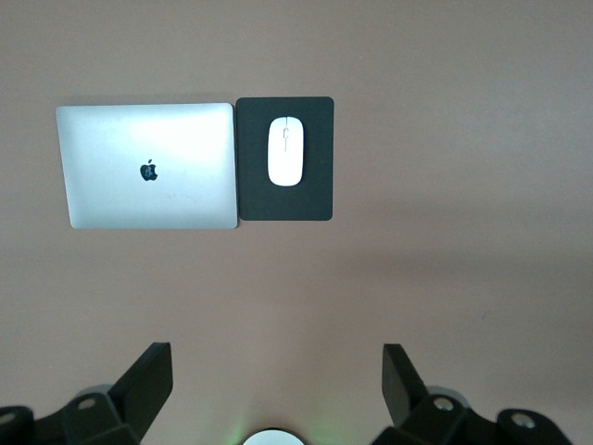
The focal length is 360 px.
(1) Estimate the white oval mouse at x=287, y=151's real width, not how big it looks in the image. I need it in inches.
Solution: Roughly 2.3 in
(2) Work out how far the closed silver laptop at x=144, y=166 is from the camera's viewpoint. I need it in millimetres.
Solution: Roughly 617 mm
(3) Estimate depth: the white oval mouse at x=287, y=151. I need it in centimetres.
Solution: Roughly 60.4 cm
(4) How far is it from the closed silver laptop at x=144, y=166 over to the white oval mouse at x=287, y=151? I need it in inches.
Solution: Roughly 9.8 in
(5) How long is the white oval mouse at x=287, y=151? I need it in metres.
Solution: Roughly 0.114 m
